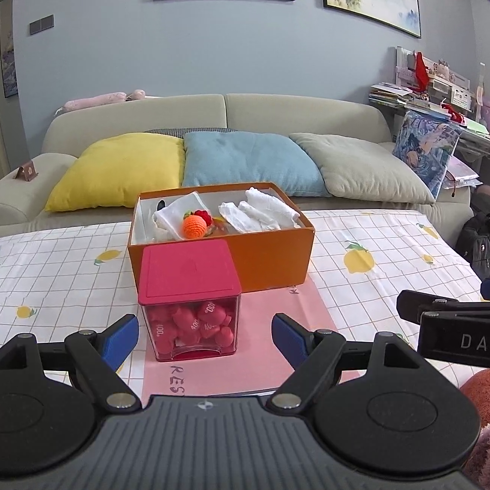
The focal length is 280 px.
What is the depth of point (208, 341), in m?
0.36
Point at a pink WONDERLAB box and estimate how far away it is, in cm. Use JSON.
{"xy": [189, 290], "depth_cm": 32.1}
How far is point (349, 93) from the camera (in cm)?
135.3
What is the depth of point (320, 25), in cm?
112.2
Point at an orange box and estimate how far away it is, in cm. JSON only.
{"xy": [267, 259], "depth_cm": 44.1}
